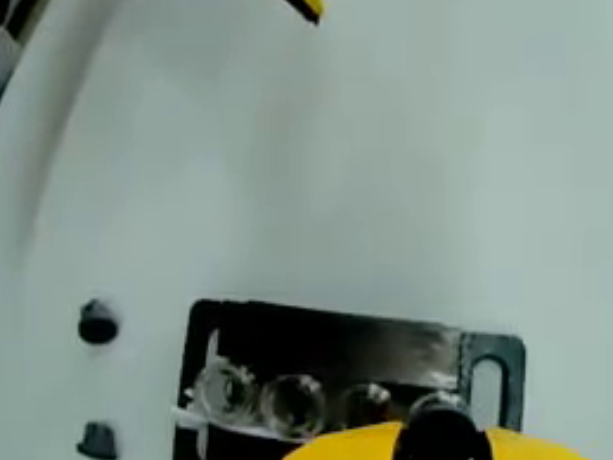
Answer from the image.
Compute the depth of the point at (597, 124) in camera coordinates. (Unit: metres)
I'd estimate 0.204 m.
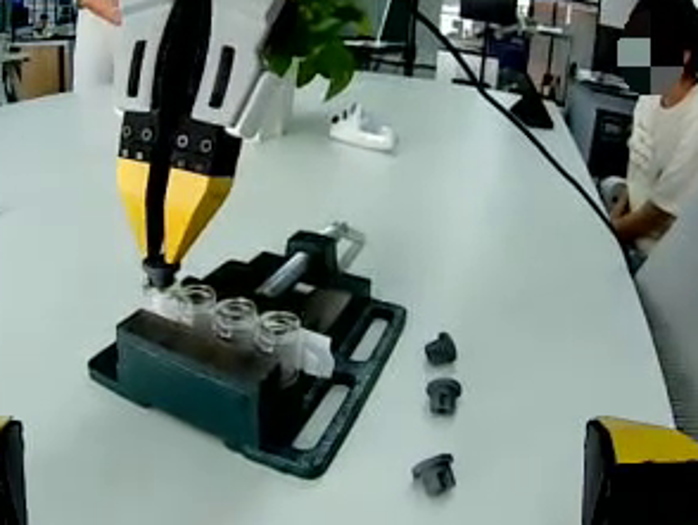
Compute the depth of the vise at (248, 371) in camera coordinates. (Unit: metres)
I'd estimate 0.201 m.
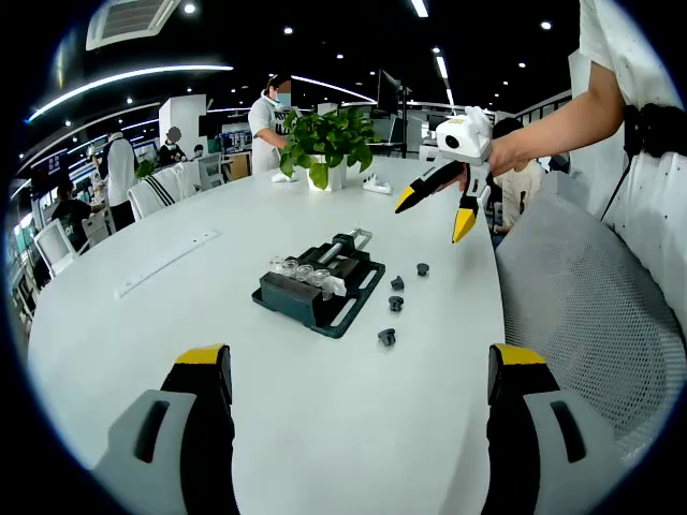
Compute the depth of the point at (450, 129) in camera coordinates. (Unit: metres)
I'd estimate 0.268 m.
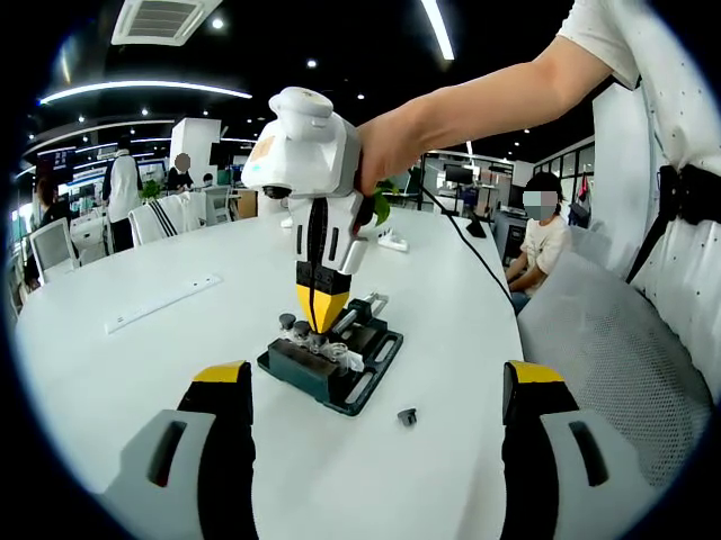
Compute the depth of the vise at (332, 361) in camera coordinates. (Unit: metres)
I'd estimate 0.214 m.
